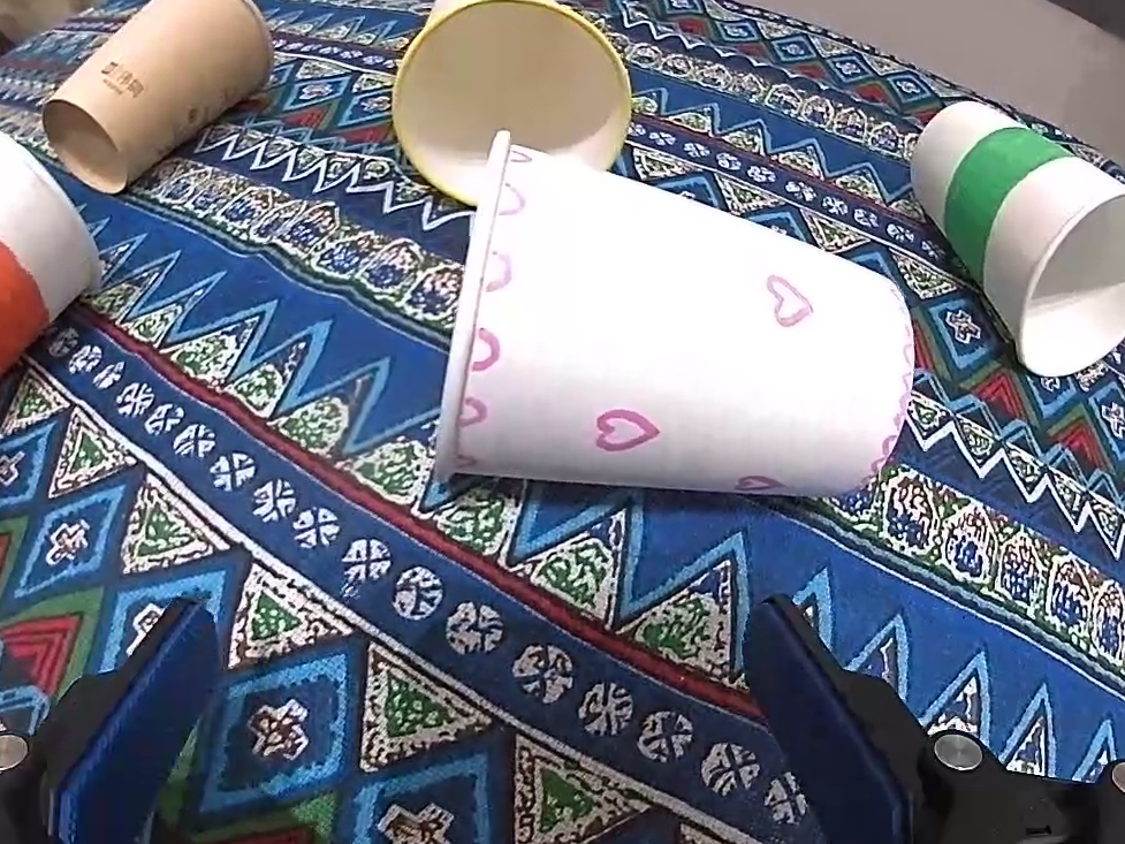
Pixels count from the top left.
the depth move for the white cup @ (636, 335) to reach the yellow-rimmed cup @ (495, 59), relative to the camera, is farther
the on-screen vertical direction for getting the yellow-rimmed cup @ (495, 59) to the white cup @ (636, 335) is down
